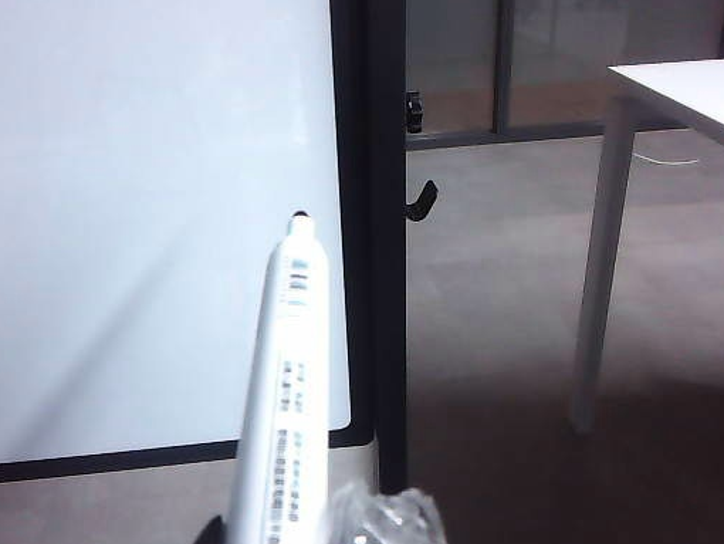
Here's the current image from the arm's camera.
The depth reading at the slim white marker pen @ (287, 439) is 0.3 feet.
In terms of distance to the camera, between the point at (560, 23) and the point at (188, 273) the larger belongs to the point at (560, 23).
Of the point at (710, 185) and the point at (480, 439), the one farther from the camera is the point at (710, 185).
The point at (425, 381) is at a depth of 5.5 feet.
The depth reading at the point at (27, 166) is 1.2 feet.
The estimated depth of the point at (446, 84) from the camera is 9.8 feet.
